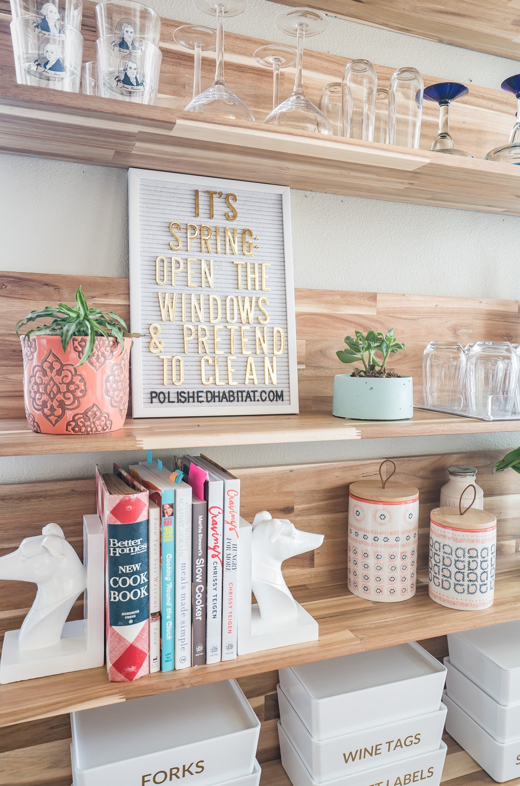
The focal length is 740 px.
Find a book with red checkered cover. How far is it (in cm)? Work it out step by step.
Position in the image: (126, 577)
Edge pixels: (119, 467), (129, 679)
Apparent size = sqrt((129 - 119)^2 + (679 - 467)^2) = 212 px
True size: about 28.1 cm
Distance = focal length * true size / apparent size = 740 * 28.1 / 212 = 98.1 cm
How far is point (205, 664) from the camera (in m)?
1.032
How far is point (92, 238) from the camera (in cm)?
114.7
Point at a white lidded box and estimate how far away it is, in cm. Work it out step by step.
Position in the image: (361, 743)
Edge pixels: (295, 745), (441, 737)
Apparent size = sqrt((441 - 295)^2 + (745 - 737)^2) = 146 px
True size: about 23.1 cm
Distance = focal length * true size / apparent size = 740 * 23.1 / 146 = 117.1 cm
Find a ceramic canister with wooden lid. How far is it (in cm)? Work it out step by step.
Position in the image: (383, 538)
Edge pixels: (383, 463), (383, 600)
Apparent size = 600 - 463 = 137 px
True size: about 22.6 cm
Distance = focal length * true size / apparent size = 740 * 22.6 / 137 = 122.1 cm
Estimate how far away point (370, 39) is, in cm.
131.1
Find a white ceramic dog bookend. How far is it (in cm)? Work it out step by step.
Position in the image: (270, 585)
Edge pixels: (270, 513), (271, 648)
Apparent size = sqrt((271 - 270)^2 + (648 - 513)^2) = 135 px
True size: about 20.0 cm
Distance = focal length * true size / apparent size = 740 * 20.0 / 135 = 109.6 cm
